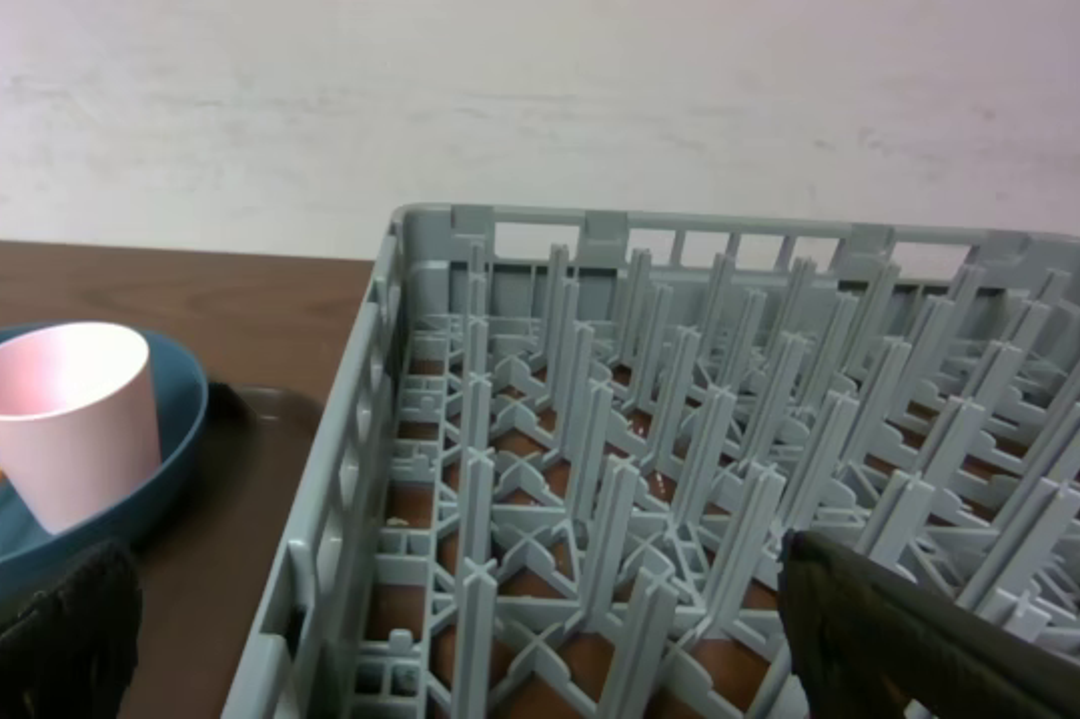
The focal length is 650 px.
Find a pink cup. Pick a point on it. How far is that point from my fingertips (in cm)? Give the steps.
Where the fingertips would meet: at (443, 594), depth ≈ 9.5 cm
Pink cup: at (25, 395), depth ≈ 29.8 cm
Forward = object depth - fingertip depth = 29.8 - 9.5 = 20.3 cm
Right of the fingertips ≈ -19.4 cm
Down from the fingertips ≈ -1.7 cm
Distance = √(forward² + right² + down²) = √(20.3² + (-19.4)² + (-1.7)²) = 28.1 cm
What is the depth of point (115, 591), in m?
0.091
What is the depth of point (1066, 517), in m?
0.232
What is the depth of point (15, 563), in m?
0.245
